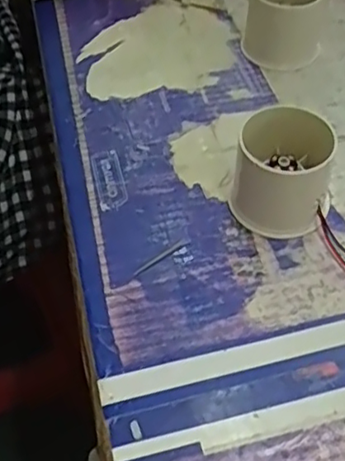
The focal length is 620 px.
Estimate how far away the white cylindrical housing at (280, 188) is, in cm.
33.5
